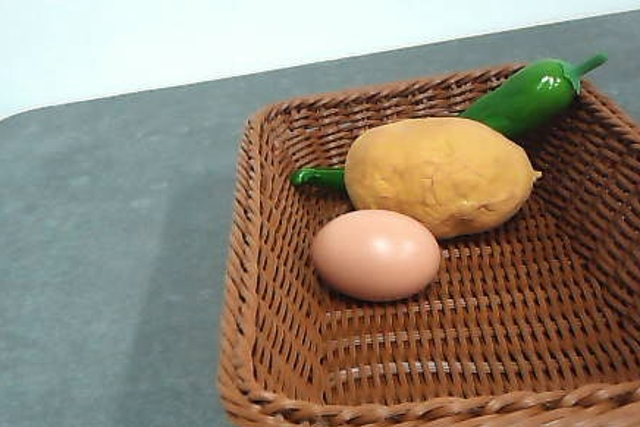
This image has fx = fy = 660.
### Report the depth value at the egg seen at <377, 254>. I need it in cm.
Its depth is about 30.1 centimeters.

### Can you estimate how wide the egg seen at <377, 254> actually is, in cm?
Close to 5.9 centimeters.

### Work out how far the green pepper seen at <526, 94> is from the camera's viewpoint. I need it in cm.
That's 36.2 centimeters.

### Checking: how far is the egg seen at <377, 254> from the green pepper seen at <526, 94>, in cm?
Around 14.3 centimeters.

